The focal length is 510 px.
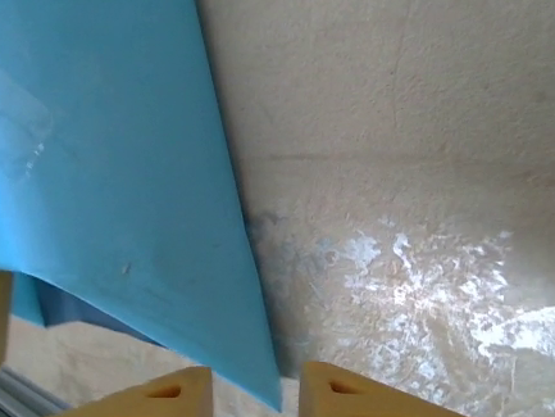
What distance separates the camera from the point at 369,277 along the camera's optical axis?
13.7 centimetres

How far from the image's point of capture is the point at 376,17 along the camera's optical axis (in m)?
0.115

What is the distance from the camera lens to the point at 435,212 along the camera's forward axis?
11.9cm

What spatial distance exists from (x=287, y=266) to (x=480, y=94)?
0.076 metres

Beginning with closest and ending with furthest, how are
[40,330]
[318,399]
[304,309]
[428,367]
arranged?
[318,399] < [428,367] < [304,309] < [40,330]

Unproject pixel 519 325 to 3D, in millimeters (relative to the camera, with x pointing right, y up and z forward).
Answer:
(53, -26, 113)

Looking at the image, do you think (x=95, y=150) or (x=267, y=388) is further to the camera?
(x=267, y=388)

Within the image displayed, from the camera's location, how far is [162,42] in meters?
0.134

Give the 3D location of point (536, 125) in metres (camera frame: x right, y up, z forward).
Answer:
(0.050, 0.016, 0.100)

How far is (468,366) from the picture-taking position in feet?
0.409

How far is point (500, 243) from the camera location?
0.111 meters

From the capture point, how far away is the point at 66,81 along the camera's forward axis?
11.3cm

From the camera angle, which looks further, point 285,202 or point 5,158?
point 285,202

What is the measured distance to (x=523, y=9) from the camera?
0.096m

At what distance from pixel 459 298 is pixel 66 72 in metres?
0.106

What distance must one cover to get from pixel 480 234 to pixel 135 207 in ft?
0.267

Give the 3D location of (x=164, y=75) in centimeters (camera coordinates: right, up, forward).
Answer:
(-3.0, 3.6, 13.4)

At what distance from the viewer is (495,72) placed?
0.335 feet

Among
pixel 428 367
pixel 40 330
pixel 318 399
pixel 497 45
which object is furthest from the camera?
pixel 40 330

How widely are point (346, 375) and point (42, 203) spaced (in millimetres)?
74

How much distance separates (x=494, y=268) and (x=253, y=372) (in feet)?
0.255

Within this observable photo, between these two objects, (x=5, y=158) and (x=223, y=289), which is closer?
(x=5, y=158)

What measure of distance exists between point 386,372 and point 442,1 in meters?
0.096
